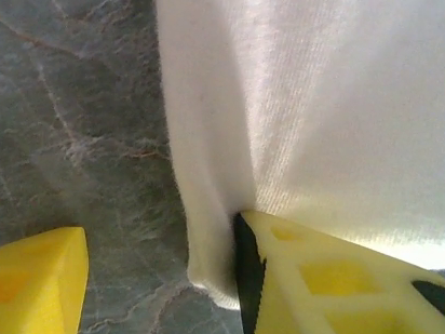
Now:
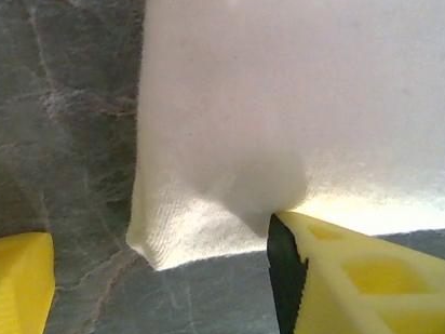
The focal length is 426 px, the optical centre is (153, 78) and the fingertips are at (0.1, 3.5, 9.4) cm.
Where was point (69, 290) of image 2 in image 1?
[119, 322]
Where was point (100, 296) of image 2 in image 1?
[150, 327]
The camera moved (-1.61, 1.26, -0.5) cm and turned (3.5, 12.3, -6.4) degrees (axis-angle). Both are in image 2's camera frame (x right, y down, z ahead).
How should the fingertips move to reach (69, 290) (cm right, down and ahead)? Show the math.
Same point in image 1: (119, 322)
Lens distortion: small
Corrected for the turn = (119, 322) rotated by (-3.5, -12.3, 6.4) degrees = (-11, 360)
Shift in x = -11 - 69 = -80 px
Pixels from centre = -11 - 153 = -164 px
Depth = (focal length * move right - pixels from centre * move ahead) / shift = (426 * (-1.61) - (-164) * (-0.5)) / (-80) = (-685.86 - 82) / (-80) = -767.86 / (-80) = 9.6 cm
Right of the camera = (x - centre x) * depth / focal length = (69 - 153) * 9.6 / 426 = -1.9 cm
Down from the camera = (y - centre y) * depth / focal length = (290 - 78) * 9.6 / 426 = 4.8 cm
From the fingertips = (right, down, depth) - fingertips = (-1.9, 4.8, 9.6) - (0.1, 3.5, 9.4) = (-2.0, 1.3, 0.2) cm
Between the fingers? maybe
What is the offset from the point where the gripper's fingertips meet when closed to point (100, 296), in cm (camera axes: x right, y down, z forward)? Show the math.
Same point in image 1: (150, 327)
Lens distortion: small
Corrected for the turn = (150, 327) rotated by (-3.5, -12.3, 6.4) degrees = (23, 365)
Shift in x = 23 - 100 = -77 px
Pixels from centre = 23 - 153 = -130 px
Depth = (focal length * move right - pixels from centre * move ahead) / shift = (426 * (-1.61) - (-130) * (-0.5)) / (-77) = (-685.86 - 65) / (-77) = -750.86 / (-77) = 9.8 cm
Right of the camera = (x - centre x) * depth / focal length = (100 - 153) * 9.8 / 426 = -1.2 cm
Down from the camera = (y - centre y) * depth / focal length = (296 - 78) * 9.8 / 426 = 5.0 cm
From the fingertips = (right, down, depth) - fingertips = (-1.2, 5.0, 9.8) - (0.1, 3.5, 9.4) = (-1.3, 1.5, 0.4) cm
Between the fingers? maybe
